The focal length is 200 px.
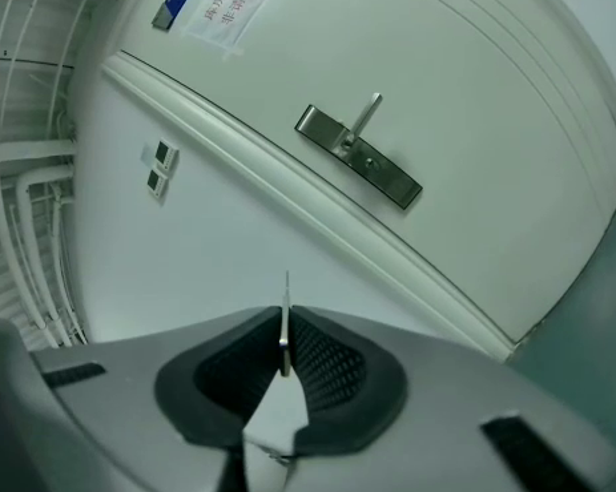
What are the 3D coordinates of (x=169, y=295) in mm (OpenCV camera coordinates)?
(-605, 244, 782)

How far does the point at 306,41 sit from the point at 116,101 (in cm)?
78.1

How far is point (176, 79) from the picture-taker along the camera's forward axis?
1.315 feet

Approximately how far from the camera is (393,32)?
0.29m

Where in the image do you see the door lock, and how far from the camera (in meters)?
(358, 156), 0.425 meters

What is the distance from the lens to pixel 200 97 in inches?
16.61

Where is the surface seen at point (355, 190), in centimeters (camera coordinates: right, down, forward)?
(11.8, -13.1, 46.9)

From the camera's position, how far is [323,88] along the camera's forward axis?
377mm

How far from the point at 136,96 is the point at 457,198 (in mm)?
1064

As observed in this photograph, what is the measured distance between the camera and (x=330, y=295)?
23.69 inches

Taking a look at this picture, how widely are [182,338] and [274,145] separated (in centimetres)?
48.4

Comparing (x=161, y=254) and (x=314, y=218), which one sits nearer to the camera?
(x=314, y=218)

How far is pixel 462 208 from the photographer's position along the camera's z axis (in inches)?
17.24

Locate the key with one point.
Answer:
(285, 322)

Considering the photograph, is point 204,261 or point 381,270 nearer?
point 381,270

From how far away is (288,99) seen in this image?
0.40 m

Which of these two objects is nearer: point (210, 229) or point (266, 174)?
point (266, 174)

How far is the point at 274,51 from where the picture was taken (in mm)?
347

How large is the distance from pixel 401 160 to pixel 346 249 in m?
0.25
